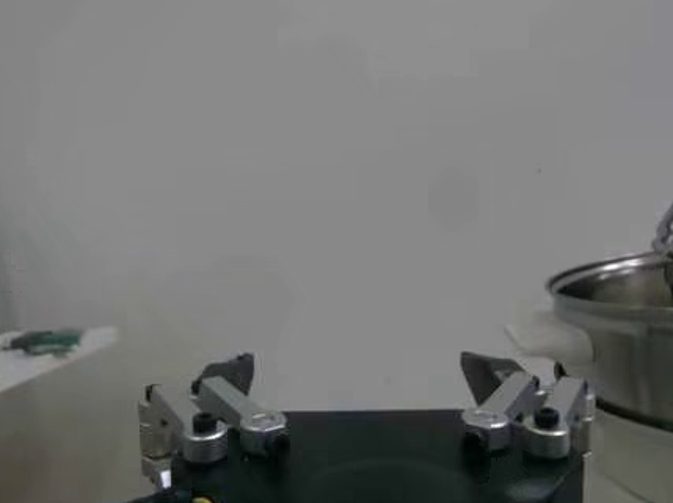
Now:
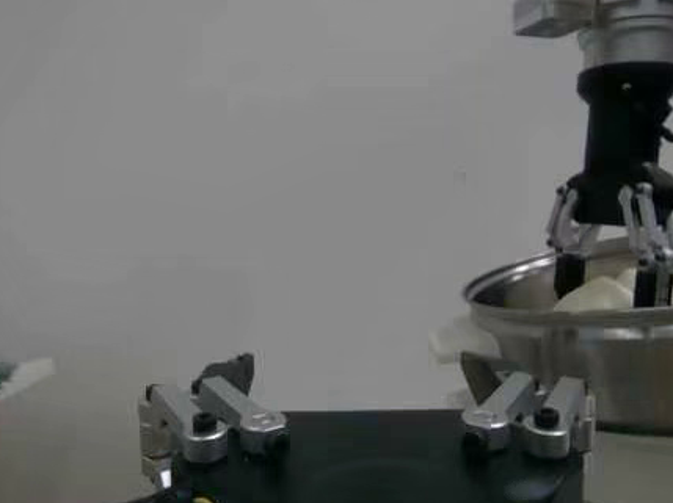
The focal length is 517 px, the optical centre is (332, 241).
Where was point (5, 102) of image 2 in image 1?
[85, 77]
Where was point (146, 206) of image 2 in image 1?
[213, 184]
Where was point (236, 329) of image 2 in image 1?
[293, 312]
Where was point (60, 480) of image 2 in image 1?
[116, 445]
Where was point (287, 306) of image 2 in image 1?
[346, 292]
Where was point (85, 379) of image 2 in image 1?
[145, 350]
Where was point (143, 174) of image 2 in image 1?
[212, 153]
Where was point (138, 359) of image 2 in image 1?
[197, 334]
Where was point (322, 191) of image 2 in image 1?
[388, 179]
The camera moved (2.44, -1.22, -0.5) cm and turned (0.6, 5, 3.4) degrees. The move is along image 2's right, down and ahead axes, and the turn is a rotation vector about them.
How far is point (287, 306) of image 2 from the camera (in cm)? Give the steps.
Same point in image 1: (346, 292)
Lens distortion: small
Without the rotation = (346, 292) rotated by (-0.6, -5, -3.4) degrees = (304, 298)
Disparity in x = 304 − 287 = 17 px
Pixels from centre = 304 − 332 = -28 px
Depth = (focal length × move right − pixels from centre × move ahead) ÷ disparity = (517 × 2.44 − (-28) × (-0.5)) ÷ 17 = (1261.48 − 14) ÷ 17 = 1247.48 ÷ 17 = 73.4 cm
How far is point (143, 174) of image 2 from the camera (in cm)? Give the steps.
Same point in image 1: (212, 153)
Lens distortion: small
Without the rotation = (212, 153) rotated by (-0.6, -5, -3.4) degrees = (159, 165)
Disparity in x = 159 − 143 = 16 px
Pixels from centre = 159 − 332 = -173 px
Depth = (focal length × move right − pixels from centre × move ahead) ÷ disparity = (517 × 2.44 − (-173) × (-0.5)) ÷ 16 = (1261.48 − 86.5) ÷ 16 = 1174.98 ÷ 16 = 73.4 cm
